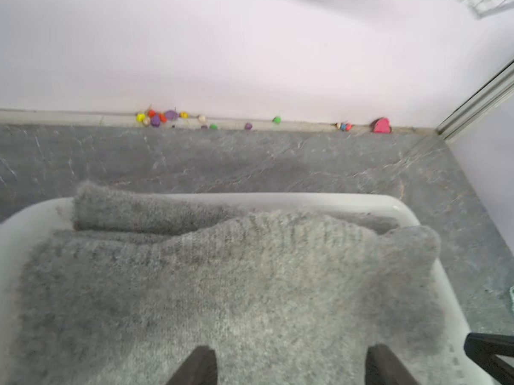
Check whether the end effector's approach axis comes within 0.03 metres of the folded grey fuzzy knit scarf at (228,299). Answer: No.
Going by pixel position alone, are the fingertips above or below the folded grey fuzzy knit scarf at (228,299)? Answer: The fingertips appear below the folded grey fuzzy knit scarf at (228,299) in the image.
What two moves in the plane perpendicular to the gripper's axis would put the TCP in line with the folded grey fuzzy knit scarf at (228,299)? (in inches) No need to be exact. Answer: Shift 1 inch to the left and 2 inches down.
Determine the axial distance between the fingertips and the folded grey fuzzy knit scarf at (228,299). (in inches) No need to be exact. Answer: 3 inches more.
